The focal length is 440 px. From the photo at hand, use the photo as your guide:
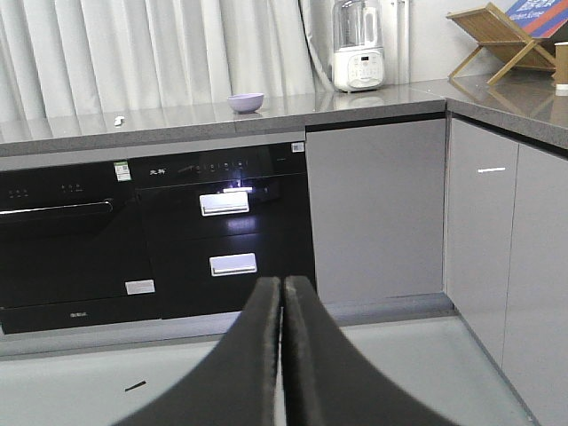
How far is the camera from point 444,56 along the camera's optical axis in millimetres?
1977

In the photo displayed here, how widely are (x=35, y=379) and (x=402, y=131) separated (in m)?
1.559

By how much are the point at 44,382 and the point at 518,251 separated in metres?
1.592

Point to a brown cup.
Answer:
(561, 67)

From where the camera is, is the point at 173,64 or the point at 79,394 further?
the point at 173,64

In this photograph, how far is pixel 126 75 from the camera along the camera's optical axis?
1.935m

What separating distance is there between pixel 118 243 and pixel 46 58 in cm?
93.5

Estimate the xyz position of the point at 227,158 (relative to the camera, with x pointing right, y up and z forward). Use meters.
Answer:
(-0.180, 0.138, 1.451)

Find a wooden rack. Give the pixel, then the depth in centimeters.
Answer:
(497, 35), 163.5 centimeters

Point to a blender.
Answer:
(358,44)

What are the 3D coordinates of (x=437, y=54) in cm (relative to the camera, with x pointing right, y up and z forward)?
(68.5, 64.8, 197.4)

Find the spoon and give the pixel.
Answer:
[118, 120]

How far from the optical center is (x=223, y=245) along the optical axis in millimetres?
1561

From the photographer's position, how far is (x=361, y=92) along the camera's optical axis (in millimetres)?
1835

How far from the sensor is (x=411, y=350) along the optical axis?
1.528 meters

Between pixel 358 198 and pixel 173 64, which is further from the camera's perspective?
pixel 173 64

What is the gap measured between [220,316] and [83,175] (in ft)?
2.283

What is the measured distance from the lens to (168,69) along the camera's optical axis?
1922 millimetres

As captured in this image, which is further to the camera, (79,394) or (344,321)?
(344,321)

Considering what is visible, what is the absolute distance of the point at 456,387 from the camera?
1.344m

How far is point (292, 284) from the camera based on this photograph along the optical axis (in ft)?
0.369
